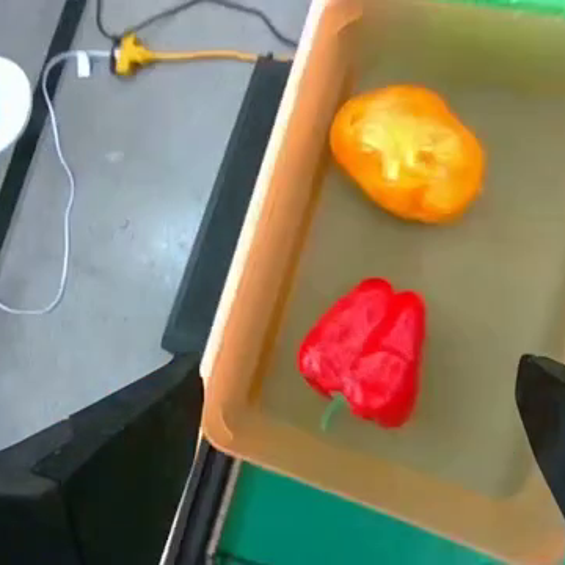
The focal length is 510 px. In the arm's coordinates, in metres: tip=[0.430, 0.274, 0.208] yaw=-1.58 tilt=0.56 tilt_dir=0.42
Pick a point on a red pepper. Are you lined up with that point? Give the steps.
Red pepper: at (363, 353)
Spot straight below the gripper: (414, 369)
Gap right in the picture: about -0.025 m
Gap up in the picture: about 0.008 m
Picture right, in the arm's axes = (cos(yaw), sin(yaw)) = (cos(-1.58), sin(-1.58)) = (-0.009, -1.000)
Picture up, in the arm's axes = (-sin(yaw), cos(yaw)) = (1.000, -0.009)
Move = gap right * picture right + gap up * picture up = -0.025 * (-0.009, -1.000) + 0.008 * (1.000, -0.009) = (0.008, 0.025) m
Goal = tip + move = (0.430, 0.274) + (0.008, 0.025) = (0.438, 0.299) m
Length of the move = sqrt(0.008^2 + 0.025^2) = 0.026 m
Lined up (within 0.02 m)? 0.026 >= 0.02, so no
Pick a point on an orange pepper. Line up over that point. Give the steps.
Orange pepper: at (408, 149)
Spot straight below the gripper: (414, 369)
Gap right in the picture: about 0.001 m
Gap up in the picture: about 0.111 m
Picture right, in the arm's axes = (cos(yaw), sin(yaw)) = (cos(-1.58), sin(-1.58)) = (-0.009, -1.000)
Picture up, in the arm's axes = (-sin(yaw), cos(yaw)) = (1.000, -0.009)
Move = gap right * picture right + gap up * picture up = 0.001 * (-0.009, -1.000) + 0.111 * (1.000, -0.009) = (0.111, -0.002) m
Goal = tip + move = (0.430, 0.274) + (0.111, -0.002) = (0.541, 0.272) m
Length of the move = sqrt(0.111^2 + (-0.002)^2) = 0.111 m
Lined up to begin with (within 0.02 m)? 0.111 >= 0.02, so no
